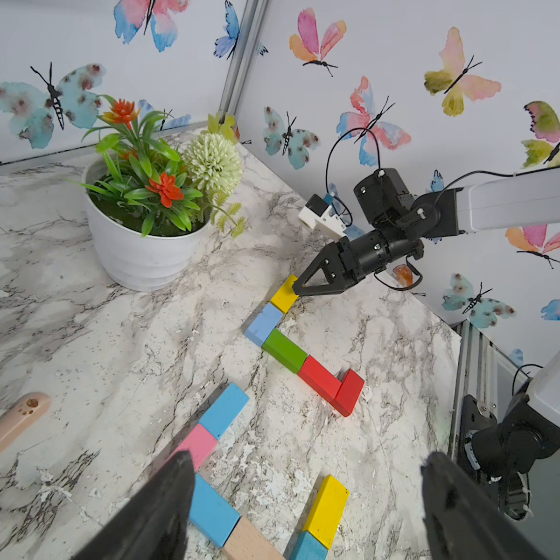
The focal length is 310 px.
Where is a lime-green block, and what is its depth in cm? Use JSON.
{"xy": [279, 345], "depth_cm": 43.5}
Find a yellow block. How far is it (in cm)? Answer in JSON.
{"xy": [322, 523], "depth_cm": 33.4}
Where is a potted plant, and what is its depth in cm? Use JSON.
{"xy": [157, 191], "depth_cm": 29.7}
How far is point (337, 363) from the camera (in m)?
0.488
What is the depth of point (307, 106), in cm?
68.8
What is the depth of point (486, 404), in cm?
60.0
